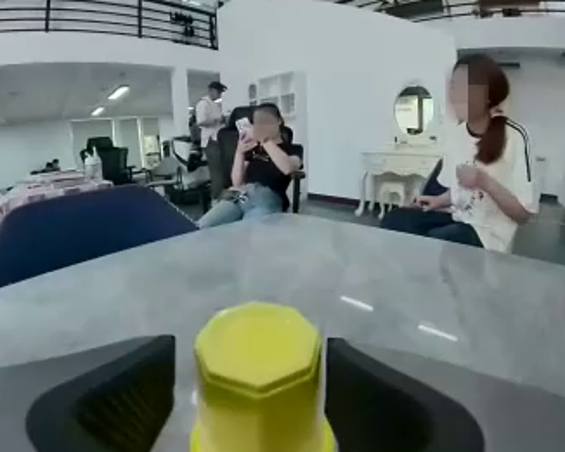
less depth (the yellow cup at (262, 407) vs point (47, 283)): yellow cup at (262, 407)
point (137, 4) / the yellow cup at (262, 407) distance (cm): 561
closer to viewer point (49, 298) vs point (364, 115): point (49, 298)
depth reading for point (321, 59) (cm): 319
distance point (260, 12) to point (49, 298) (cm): 487
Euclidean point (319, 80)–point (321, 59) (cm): 29
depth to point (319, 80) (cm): 331
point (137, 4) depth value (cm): 325
